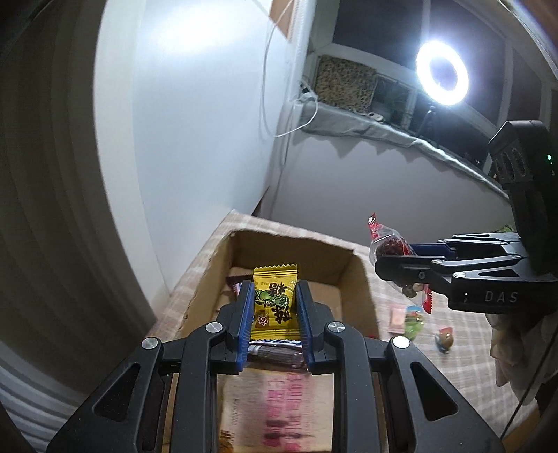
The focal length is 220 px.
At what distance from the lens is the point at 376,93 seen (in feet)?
3.296

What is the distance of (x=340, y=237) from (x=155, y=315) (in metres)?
0.775

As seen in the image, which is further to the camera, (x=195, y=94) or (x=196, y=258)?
(x=196, y=258)

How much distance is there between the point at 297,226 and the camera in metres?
0.877

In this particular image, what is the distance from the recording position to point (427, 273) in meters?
0.109

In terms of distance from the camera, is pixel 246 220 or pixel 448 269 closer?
pixel 448 269

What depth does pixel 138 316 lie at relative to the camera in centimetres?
22.6

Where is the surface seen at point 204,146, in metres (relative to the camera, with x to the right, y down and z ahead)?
(-0.088, -0.108, 0.246)

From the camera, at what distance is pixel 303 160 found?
0.719 m

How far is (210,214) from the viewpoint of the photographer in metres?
0.329

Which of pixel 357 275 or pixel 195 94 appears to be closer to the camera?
pixel 195 94

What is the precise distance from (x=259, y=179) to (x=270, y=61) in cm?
33.1

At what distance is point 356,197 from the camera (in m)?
0.749

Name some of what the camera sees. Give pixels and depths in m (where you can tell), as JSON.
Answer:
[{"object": "pink-printed bag", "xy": [279, 411], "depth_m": 0.116}, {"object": "open cardboard box", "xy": [352, 275], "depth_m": 0.253}, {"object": "yellow candy packet", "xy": [274, 300], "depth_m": 0.117}, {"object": "ring light", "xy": [441, 78]}]

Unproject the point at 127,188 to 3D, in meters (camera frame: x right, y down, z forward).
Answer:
(-0.108, -0.032, 0.128)

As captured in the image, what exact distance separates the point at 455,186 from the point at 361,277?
749 mm

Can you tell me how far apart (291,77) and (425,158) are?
53.7 centimetres

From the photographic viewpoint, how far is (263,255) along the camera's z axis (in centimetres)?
27.6
